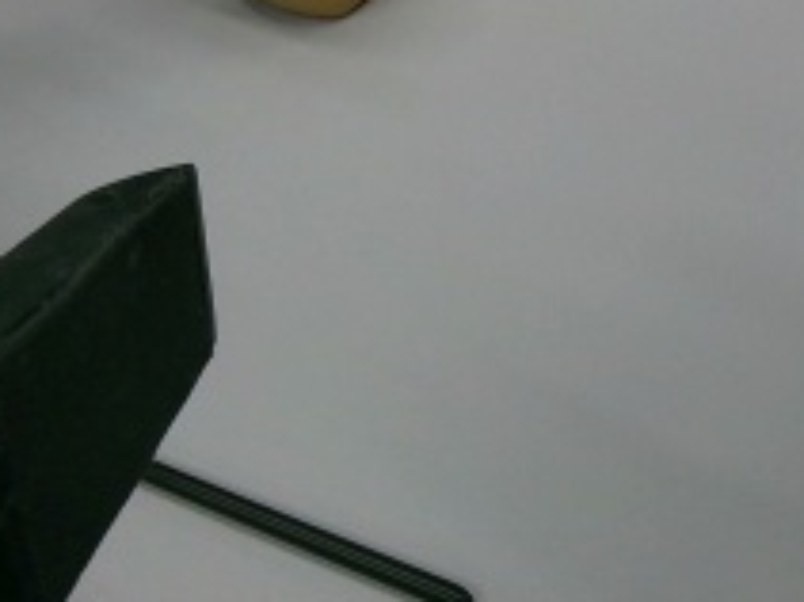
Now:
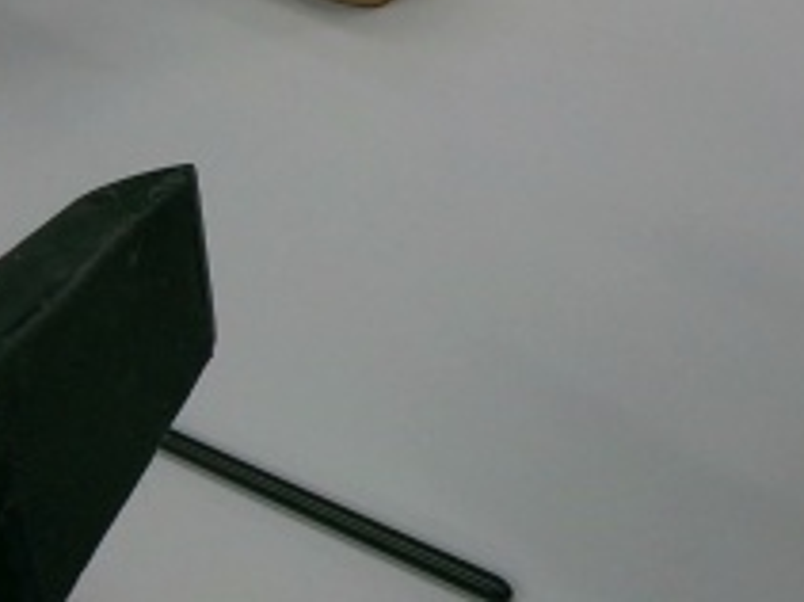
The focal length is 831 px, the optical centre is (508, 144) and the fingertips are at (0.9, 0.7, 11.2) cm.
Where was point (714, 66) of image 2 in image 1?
[684, 66]
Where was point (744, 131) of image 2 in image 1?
[718, 130]
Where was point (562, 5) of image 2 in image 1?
[526, 10]
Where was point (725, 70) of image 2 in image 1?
[695, 69]
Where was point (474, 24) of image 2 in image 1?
[438, 32]
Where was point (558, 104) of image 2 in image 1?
[524, 109]
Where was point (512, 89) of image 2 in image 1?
[477, 95]
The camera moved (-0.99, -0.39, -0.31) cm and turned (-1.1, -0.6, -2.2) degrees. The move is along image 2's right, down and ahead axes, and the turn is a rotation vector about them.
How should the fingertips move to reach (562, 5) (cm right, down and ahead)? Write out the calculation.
In image 1: (526, 10)
Lens distortion: small
Corrected for the turn = (526, 10) rotated by (1.1, 0.6, 2.2) degrees = (540, -6)
Disparity in x = 540 - 562 = -22 px
Pixels from centre = 540 - 508 = 32 px
Depth = (focal length * move right - pixels from centre * move ahead) / disparity = (831 * (-0.99) - 32 * (-0.31)) / (-22) = (-822.69 - (-9.92)) / (-22) = -812.77 / (-22) = 36.9 cm
Right of the camera = (x - centre x) * depth / focal length = (562 - 508) * 36.9 / 831 = 2.4 cm
Down from the camera = (y - centre y) * depth / focal length = (5 - 144) * 36.9 / 831 = -6.2 cm
From the fingertips = (right, down, depth) - fingertips = (2.4, -6.2, 36.9) - (0.9, 0.7, 11.2) = (1.5, -6.9, 25.7) cm
Is that point where the fingertips would close? no
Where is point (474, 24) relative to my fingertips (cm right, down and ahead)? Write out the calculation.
In image 1: (438, 32)
Lens distortion: small
Corrected for the turn = (438, 32) rotated by (1.1, 0.6, 2.2) degrees = (451, 13)
Disparity in x = 451 - 474 = -23 px
Pixels from centre = 451 - 508 = -57 px
Depth = (focal length * move right - pixels from centre * move ahead) / disparity = (831 * (-0.99) - (-57) * (-0.31)) / (-23) = (-822.69 - 17.67) / (-23) = -840.36 / (-23) = 36.5 cm
Right of the camera = (x - centre x) * depth / focal length = (474 - 508) * 36.5 / 831 = -1.5 cm
Down from the camera = (y - centre y) * depth / focal length = (24 - 144) * 36.5 / 831 = -5.3 cm
From the fingertips = (right, down, depth) - fingertips = (-1.5, -5.3, 36.5) - (0.9, 0.7, 11.2) = (-2.4, -6.0, 25.3) cm
Is that point where the fingertips would close? no
